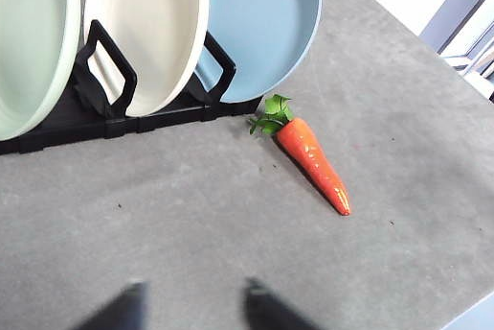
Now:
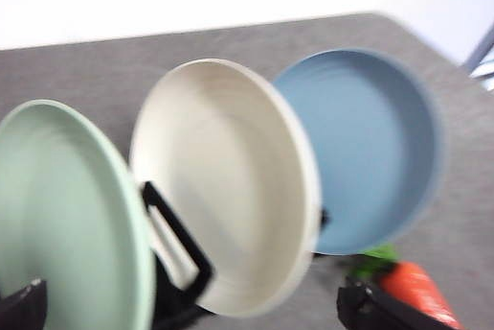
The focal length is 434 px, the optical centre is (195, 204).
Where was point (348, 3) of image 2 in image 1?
out of view
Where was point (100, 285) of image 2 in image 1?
[44, 45]
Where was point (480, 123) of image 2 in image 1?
[397, 56]
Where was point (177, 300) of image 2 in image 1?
[110, 110]
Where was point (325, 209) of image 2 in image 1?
[236, 67]
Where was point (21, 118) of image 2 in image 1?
out of view
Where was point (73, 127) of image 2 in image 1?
out of view
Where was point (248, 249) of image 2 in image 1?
[163, 65]
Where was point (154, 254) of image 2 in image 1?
[96, 80]
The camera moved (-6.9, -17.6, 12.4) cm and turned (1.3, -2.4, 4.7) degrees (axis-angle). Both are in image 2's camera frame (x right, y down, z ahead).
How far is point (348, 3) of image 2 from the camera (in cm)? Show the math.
In image 1: out of view, so can't triangulate
Depth ~ 92.3 cm
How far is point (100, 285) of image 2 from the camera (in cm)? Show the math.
In image 1: (44, 45)
Lens distortion: small
With the camera's turn undone = (44, 45) rotated by (-1.3, 2.4, -4.7) degrees = (53, 70)
Disparity in y = 70 - 285 = -215 px
Pixels from centre = 70 - 204 = -134 px
Depth = (focal length * move down - pixels from centre * move ahead) / disparity = (434 * (-17.6) - (-134) * 12.4) / (-215) = (-7638.4 - (-1661.6)) / (-215) = -5976.8 / (-215) = 27.8 cm
